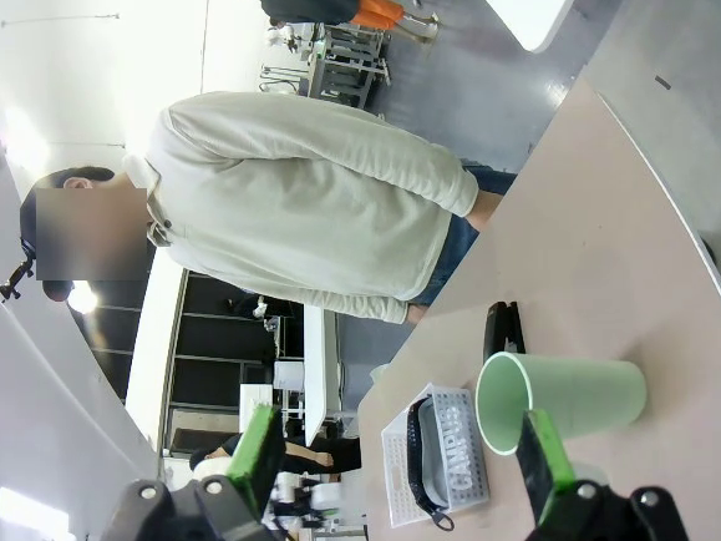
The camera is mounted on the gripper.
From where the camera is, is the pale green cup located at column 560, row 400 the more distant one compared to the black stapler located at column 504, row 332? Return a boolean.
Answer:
False
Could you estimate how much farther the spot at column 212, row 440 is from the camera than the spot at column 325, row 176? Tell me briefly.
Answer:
Close to 4.46 meters.
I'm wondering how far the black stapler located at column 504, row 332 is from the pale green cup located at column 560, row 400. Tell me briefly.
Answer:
0.26 meters
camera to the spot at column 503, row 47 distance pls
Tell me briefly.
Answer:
Estimated at 2.26 meters.
